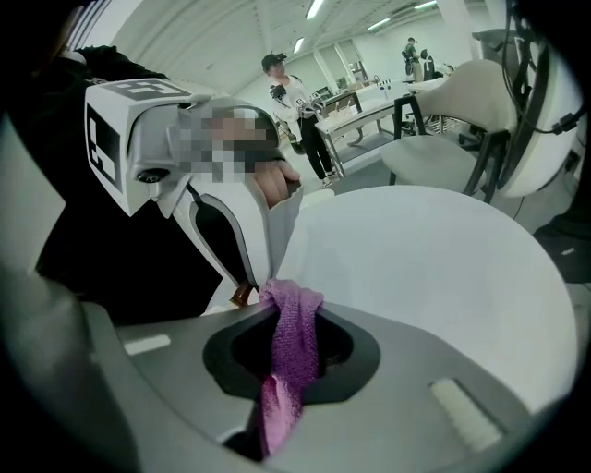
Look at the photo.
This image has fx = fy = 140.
depth reading for point x=381, y=113 - 86.7 cm
point x=352, y=118 depth (from camera) - 94.2 cm
point x=352, y=118 ↔ point x=381, y=113 distance - 27.8 cm
